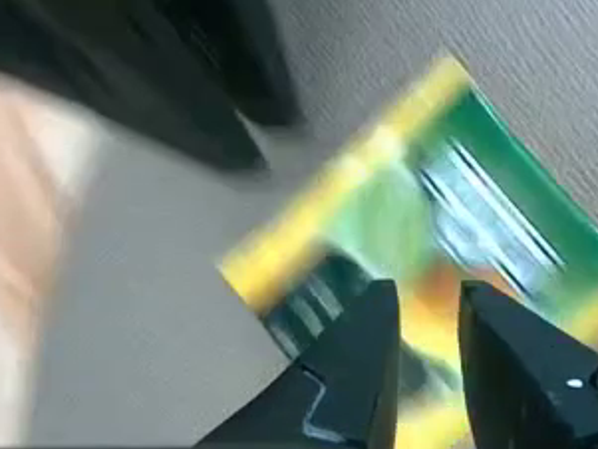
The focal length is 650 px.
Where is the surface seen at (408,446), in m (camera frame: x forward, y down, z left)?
(0.145, 0.050, -0.025)

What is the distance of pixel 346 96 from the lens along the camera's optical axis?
6.16 inches

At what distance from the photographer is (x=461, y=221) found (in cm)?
13.8

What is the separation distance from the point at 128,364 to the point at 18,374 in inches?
1.63

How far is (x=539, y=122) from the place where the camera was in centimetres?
13.5

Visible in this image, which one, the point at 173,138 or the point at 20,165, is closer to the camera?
the point at 173,138

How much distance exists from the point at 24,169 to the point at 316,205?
101 millimetres

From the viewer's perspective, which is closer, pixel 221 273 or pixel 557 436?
pixel 557 436

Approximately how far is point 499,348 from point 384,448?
2.0 cm

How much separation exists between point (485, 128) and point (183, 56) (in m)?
0.07

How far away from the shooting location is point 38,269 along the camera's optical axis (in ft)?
0.66

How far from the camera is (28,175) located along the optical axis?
205 millimetres

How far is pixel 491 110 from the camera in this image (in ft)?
0.46

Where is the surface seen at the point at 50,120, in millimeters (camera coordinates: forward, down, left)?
(201, -31, 73)

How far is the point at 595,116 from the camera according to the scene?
0.13m

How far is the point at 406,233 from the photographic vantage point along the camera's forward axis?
0.14 metres

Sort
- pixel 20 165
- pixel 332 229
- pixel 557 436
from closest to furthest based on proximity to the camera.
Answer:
pixel 557 436, pixel 332 229, pixel 20 165

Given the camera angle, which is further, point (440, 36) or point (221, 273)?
point (221, 273)

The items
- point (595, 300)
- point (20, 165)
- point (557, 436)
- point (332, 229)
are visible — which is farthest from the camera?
point (20, 165)

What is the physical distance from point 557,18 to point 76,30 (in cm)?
9.6

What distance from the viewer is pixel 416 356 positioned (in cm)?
14.1

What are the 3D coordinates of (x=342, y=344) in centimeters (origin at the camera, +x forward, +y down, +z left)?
(8.0, 1.5, -0.6)
